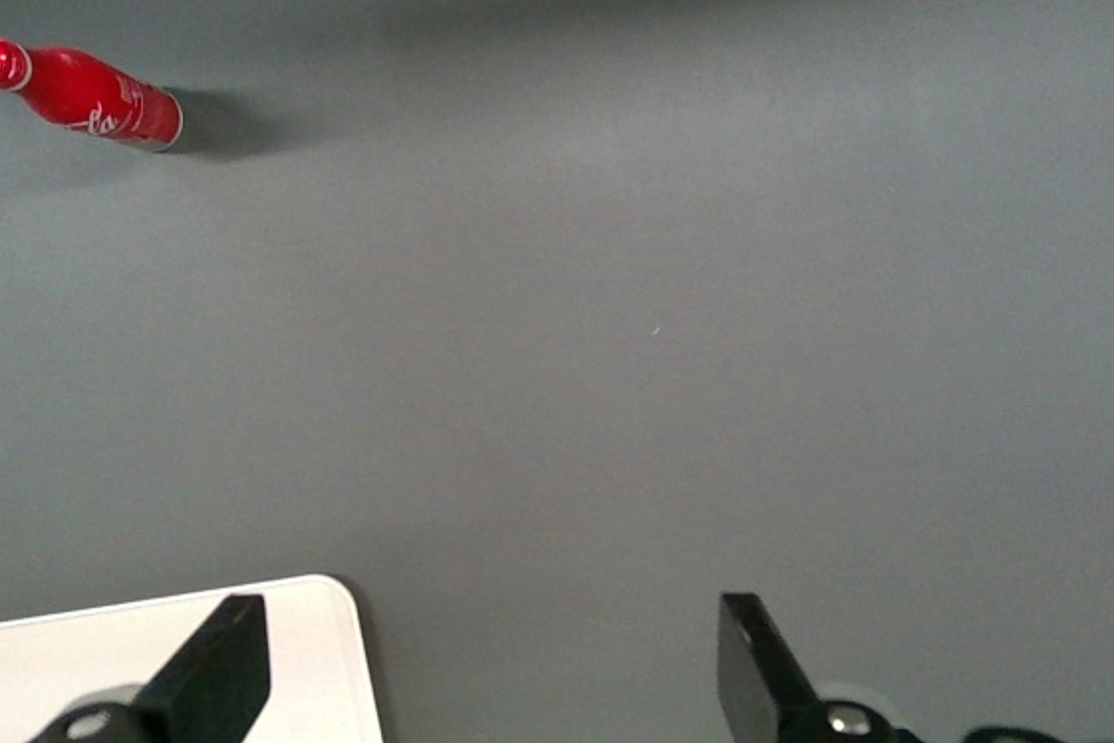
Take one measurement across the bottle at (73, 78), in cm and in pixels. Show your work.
Physical span ≈ 5.0 cm
Opposite edges: (58, 124), (82, 53)
Span in pixels = √((82 − 58)² + (124 − 53)²) = 75 px
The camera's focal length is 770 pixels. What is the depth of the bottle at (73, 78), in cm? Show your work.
Depth = focal length × physical span ÷ span in pixels = 770 × 5.0 ÷ 75 = 51.3 cm
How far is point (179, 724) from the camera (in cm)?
10.9
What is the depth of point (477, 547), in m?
0.65
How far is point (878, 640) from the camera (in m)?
0.66
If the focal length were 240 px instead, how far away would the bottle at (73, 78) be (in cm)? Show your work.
Depth = focal length × physical span ÷ span in pixels = 240 × 5.0 ÷ 75 = 16.0 cm
